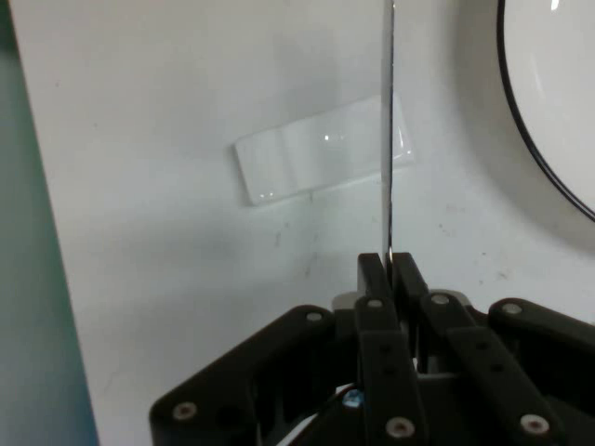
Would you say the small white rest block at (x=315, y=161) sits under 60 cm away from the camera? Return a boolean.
true

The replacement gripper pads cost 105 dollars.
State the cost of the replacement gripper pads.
105 dollars

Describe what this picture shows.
A black robotic gripper holds a thin, shiny upright object over a white surface, with a small white rectangular item beneath it and part of a white dish with a dark rim at the right.

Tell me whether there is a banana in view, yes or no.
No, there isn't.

